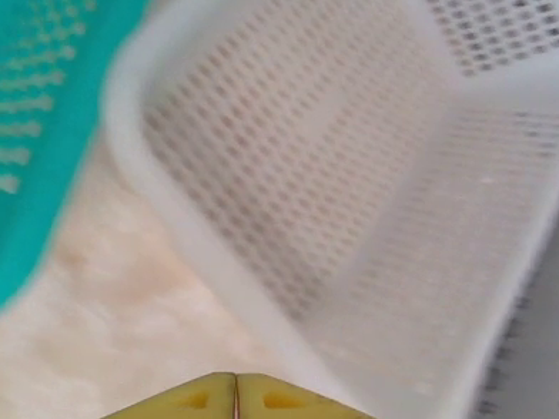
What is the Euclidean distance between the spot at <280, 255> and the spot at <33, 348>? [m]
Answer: They're about 0.159m apart.
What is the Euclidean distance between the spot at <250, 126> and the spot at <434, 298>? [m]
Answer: They're about 0.159m apart.
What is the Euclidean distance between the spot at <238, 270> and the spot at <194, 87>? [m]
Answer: They're about 0.142m apart.
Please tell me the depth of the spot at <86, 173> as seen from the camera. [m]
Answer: It's 0.290m away.
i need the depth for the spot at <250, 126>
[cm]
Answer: The camera is 34.9cm from the spot at <250, 126>.
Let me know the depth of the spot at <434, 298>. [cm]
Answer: Approximately 36.6cm.
